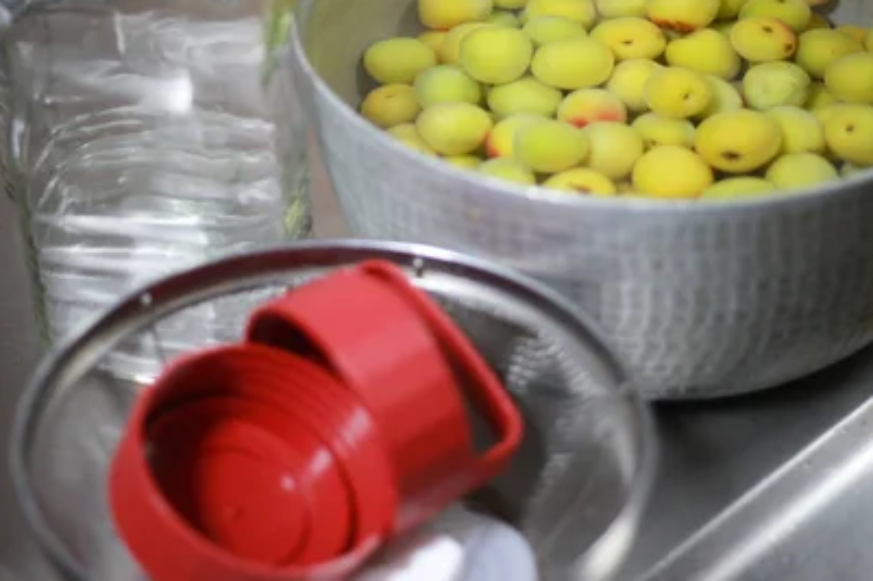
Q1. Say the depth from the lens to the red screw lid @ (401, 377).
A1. 84.0 cm

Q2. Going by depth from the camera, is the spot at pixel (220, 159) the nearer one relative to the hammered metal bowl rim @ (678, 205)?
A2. nope

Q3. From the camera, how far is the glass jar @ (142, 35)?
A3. 104.4 cm

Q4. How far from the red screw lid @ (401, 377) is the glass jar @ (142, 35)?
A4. 26.7 cm

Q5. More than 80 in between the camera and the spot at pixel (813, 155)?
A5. nope

